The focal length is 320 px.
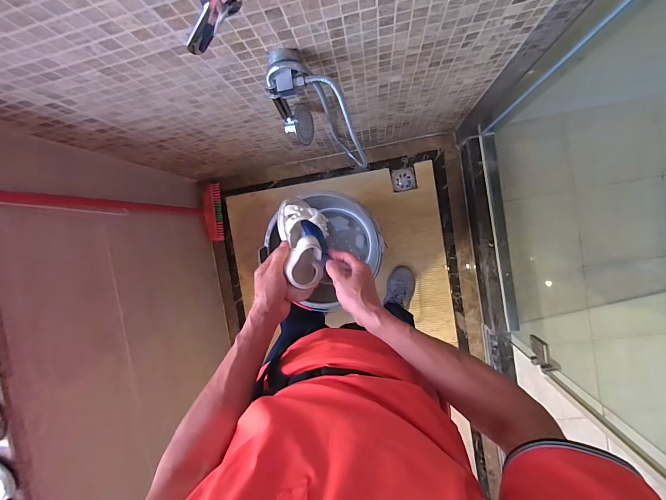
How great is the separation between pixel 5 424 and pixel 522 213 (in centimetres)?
150.2

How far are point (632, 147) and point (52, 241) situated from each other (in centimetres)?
160.5

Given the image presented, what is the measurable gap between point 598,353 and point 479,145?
0.84 m

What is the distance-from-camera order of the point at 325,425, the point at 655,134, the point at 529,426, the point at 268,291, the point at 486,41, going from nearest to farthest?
the point at 325,425 → the point at 529,426 → the point at 268,291 → the point at 486,41 → the point at 655,134

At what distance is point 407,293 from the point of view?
125.2 centimetres

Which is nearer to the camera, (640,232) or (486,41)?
(486,41)

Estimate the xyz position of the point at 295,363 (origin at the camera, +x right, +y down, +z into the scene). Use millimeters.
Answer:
(-56, 169, 483)

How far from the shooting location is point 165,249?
110.9 cm

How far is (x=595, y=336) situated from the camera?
46.90 inches

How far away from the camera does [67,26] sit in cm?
42.8

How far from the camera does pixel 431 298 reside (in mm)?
1300

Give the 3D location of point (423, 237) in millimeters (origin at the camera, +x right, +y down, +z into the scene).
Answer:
(362, -52, 1295)

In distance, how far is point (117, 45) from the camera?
485mm

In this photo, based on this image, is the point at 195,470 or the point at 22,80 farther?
the point at 22,80

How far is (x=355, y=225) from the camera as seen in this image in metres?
0.88

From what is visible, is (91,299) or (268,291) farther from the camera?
(91,299)

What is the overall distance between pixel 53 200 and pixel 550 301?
1.58 meters

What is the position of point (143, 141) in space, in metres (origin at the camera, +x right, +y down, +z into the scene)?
(-0.509, -0.291, 0.870)

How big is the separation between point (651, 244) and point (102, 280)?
5.633ft

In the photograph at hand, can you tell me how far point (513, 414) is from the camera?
0.36 meters

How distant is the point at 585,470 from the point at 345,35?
629 millimetres

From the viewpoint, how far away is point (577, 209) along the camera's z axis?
44.17 inches

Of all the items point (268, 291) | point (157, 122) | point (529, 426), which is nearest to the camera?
point (529, 426)
